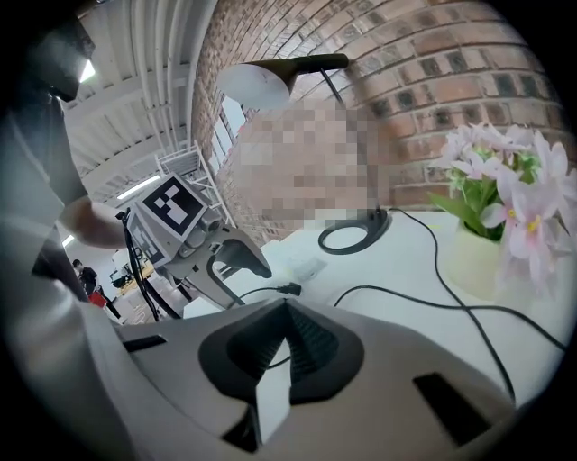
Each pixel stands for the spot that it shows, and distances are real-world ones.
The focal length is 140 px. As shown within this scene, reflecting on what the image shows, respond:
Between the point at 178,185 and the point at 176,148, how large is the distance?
130.40 inches

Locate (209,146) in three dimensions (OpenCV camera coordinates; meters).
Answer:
(-0.858, -0.913, 1.244)

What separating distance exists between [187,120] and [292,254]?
262.2 cm

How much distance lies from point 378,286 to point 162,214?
281mm

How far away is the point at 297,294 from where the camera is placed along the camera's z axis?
223 mm

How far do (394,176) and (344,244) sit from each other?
237 mm

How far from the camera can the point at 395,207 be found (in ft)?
1.109

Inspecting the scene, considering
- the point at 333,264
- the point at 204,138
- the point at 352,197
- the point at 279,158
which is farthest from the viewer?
the point at 204,138

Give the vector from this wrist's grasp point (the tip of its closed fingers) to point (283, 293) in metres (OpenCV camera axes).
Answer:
(0.000, 0.068, 0.131)

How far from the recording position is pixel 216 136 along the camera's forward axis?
38.68 inches

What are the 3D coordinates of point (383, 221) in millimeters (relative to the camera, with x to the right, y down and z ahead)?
(229, -17, 285)

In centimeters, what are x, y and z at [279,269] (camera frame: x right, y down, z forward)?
(-2.0, 9.8, 31.7)

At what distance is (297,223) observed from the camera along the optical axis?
30.06 inches

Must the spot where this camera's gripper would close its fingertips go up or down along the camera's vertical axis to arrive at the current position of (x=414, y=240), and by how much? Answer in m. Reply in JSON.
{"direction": "up", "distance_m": 0.029}

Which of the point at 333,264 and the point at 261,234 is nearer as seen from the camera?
the point at 333,264

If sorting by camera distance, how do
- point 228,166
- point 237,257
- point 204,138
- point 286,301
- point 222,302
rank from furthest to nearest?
point 204,138 > point 228,166 > point 237,257 > point 222,302 > point 286,301

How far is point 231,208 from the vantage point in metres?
1.686

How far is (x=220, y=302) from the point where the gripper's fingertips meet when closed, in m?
0.084

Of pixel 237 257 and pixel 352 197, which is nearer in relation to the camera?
pixel 237 257

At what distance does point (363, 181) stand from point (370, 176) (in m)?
0.025

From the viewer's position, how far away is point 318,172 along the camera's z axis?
0.486 meters

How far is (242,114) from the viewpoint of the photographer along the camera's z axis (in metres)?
0.612

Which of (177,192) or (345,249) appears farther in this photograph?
(345,249)

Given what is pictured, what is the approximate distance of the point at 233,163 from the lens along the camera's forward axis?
0.996m

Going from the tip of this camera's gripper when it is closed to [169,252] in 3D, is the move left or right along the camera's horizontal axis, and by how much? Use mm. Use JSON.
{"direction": "left", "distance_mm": 99}

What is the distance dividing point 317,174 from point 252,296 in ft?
1.516

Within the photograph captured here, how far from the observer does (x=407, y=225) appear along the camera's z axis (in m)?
0.261
